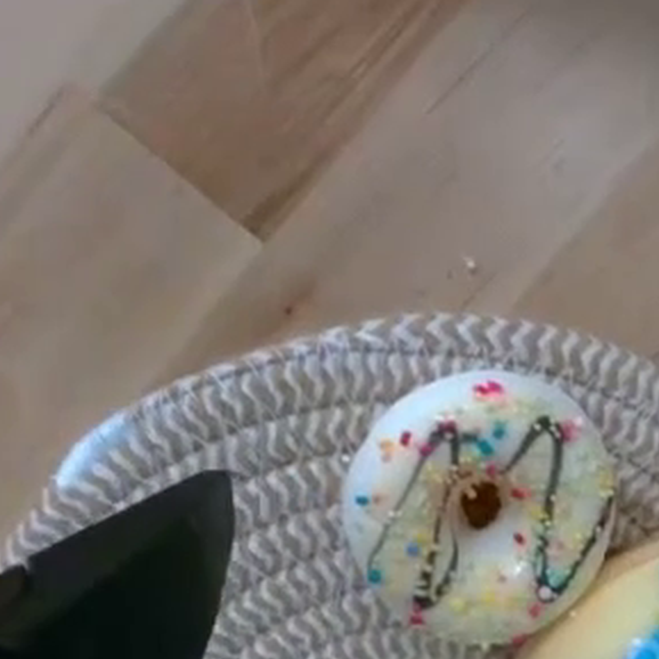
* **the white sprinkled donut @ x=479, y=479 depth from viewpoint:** 12.3 cm.
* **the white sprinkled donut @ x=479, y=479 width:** 4.6 cm.
